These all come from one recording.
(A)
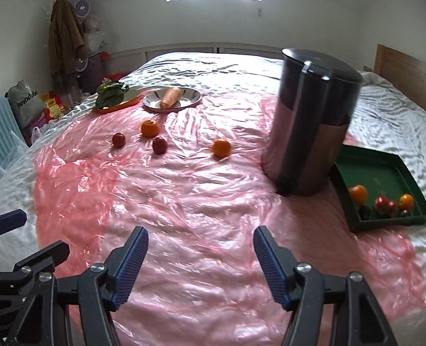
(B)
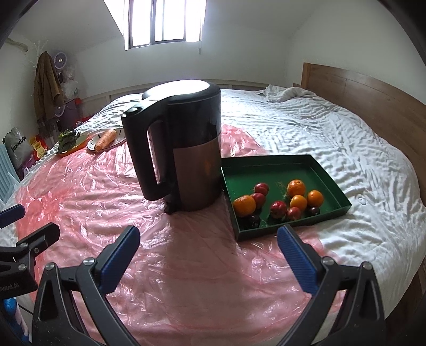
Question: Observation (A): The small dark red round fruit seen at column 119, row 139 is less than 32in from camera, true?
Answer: Yes

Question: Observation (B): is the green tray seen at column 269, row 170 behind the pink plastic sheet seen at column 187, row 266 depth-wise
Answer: Yes

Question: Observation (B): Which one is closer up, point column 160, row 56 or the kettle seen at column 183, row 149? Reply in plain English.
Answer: In the comparison between point column 160, row 56 and the kettle seen at column 183, row 149, the closer to the camera is the kettle seen at column 183, row 149.

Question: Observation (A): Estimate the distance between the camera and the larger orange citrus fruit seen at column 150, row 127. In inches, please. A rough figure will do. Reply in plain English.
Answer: The distance between the lens and the larger orange citrus fruit seen at column 150, row 127 is 17in.

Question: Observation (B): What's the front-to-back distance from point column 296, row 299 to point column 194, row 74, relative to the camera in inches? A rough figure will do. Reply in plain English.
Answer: The front-to-back separation from point column 296, row 299 back to point column 194, row 74 is 62in.

